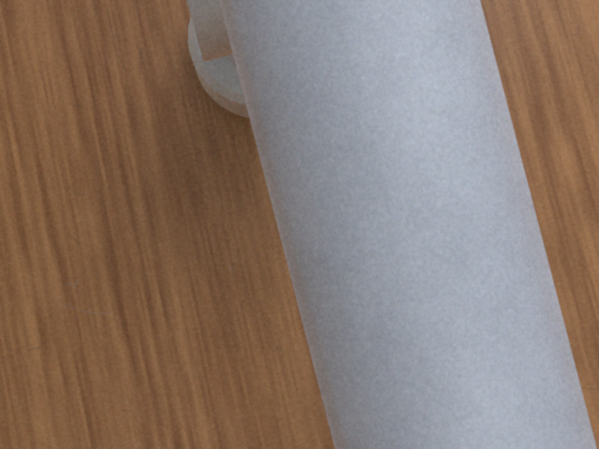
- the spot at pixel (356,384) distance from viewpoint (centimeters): 17.5
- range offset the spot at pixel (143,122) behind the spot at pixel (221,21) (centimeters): 12.1
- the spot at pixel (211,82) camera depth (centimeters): 54.9
